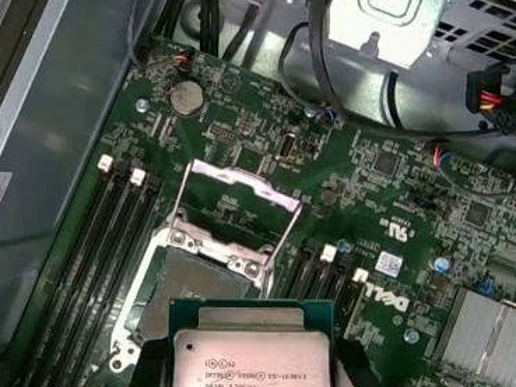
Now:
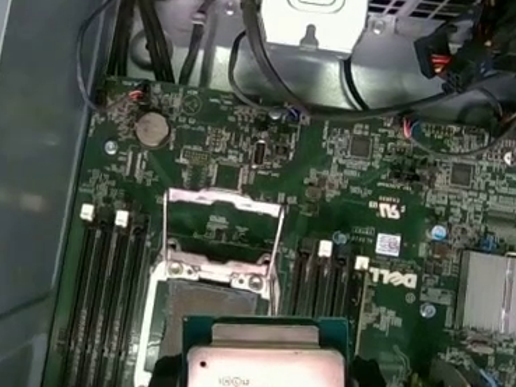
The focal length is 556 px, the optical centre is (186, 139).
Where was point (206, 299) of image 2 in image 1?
[200, 274]
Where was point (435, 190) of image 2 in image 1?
[448, 223]
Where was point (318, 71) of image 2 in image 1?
[360, 80]
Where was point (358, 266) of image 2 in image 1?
[356, 277]
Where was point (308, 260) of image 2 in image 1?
[308, 260]
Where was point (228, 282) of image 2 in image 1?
[225, 263]
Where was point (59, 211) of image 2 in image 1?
[77, 155]
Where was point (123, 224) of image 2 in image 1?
[138, 182]
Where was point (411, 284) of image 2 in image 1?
[402, 307]
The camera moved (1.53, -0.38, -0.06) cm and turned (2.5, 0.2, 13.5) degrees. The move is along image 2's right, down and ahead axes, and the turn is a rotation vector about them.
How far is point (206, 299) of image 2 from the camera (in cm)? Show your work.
Match in image 1: (200, 274)
Lens distortion: small
Corrected for the turn = (200, 274) rotated by (-2.5, -0.2, -13.5) degrees = (233, 293)
Parallax in x = 233 - 206 = 27 px
Pixels from centre = 233 - 186 = 47 px
Depth = (focal length · move right - pixels from centre · move ahead) / parallax = (556 · 1.53 - 47 · (-0.06)) / 27 = (850.68 - (-2.82)) / 27 = 853.5 / 27 = 31.6 cm
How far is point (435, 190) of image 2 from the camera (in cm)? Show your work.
Match in image 1: (448, 223)
Lens distortion: small
Corrected for the turn = (448, 223) rotated by (-2.5, -0.2, -13.5) degrees = (462, 184)
Parallax in x = 462 - 435 = 27 px
Pixels from centre = 462 - 186 = 276 px
Depth = (focal length · move right - pixels from centre · move ahead) / parallax = (556 · 1.53 - 276 · (-0.06)) / 27 = (850.68 - (-16.56)) / 27 = 867.24 / 27 = 32.1 cm
